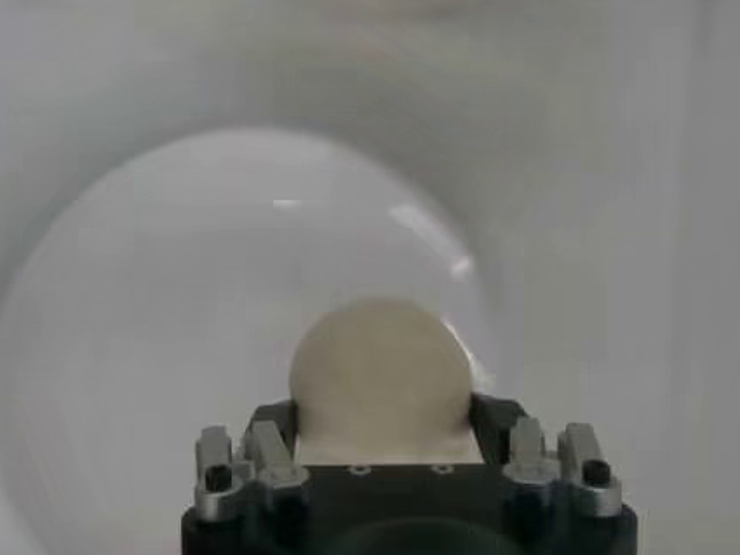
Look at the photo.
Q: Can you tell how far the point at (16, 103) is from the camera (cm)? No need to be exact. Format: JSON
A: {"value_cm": 33}
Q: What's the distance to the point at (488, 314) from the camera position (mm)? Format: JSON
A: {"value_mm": 429}
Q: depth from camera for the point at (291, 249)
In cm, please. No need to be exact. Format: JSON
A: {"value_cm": 38}
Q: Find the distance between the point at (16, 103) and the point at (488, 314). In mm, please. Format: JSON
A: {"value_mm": 336}
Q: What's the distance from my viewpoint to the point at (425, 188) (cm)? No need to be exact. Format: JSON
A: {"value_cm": 41}
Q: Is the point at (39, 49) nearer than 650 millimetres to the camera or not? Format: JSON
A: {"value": true}
